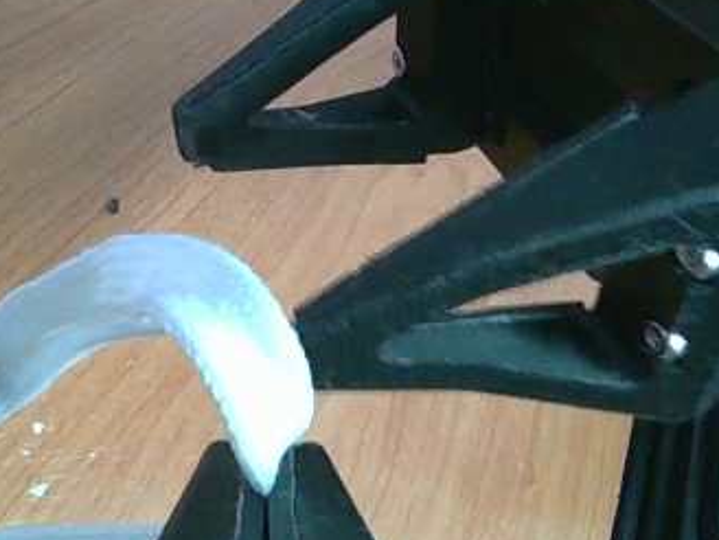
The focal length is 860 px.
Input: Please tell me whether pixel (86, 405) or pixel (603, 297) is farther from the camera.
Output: Pixel (86, 405)
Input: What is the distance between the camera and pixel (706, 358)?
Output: 0.152 m
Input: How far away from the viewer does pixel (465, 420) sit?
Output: 0.334 m
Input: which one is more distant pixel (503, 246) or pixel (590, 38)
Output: Pixel (590, 38)
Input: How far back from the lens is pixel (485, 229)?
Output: 0.127 m
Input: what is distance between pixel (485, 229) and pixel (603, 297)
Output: 0.040 m
